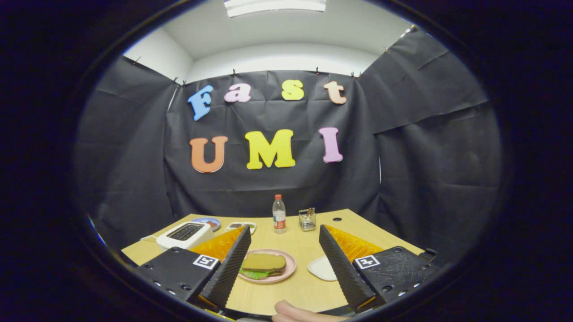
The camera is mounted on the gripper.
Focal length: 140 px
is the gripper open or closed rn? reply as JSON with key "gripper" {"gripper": "open"}
Which is the more distant of the red cap near (278, 197) and the spot near (186, 234)? The red cap.
Tell me how far into the scene the pink plate near (288, 269) sits, measured from the camera. Use centimeters. Round it. 33 cm.
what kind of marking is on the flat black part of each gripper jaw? black-and-white square tag
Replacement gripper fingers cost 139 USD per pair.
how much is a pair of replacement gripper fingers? A pair of replacement gripper fingers costs 139 USD.
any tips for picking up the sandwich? Grip it gently from the sides and keep it level so the filling doesn't slide out.
